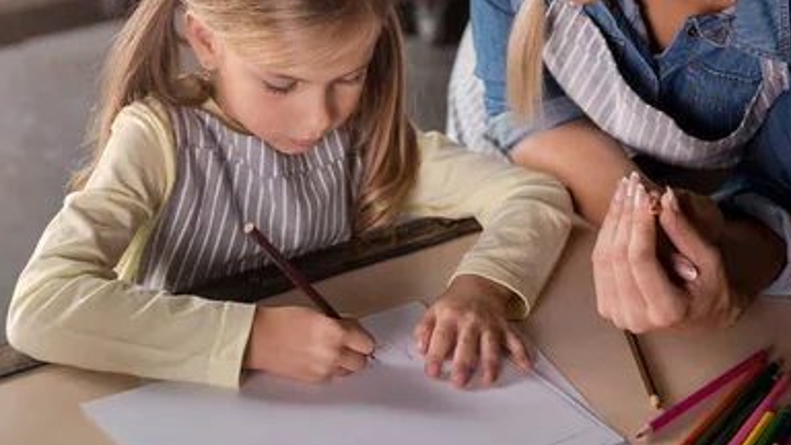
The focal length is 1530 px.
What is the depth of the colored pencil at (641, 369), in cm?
119.0
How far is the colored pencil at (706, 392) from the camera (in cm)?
115.7
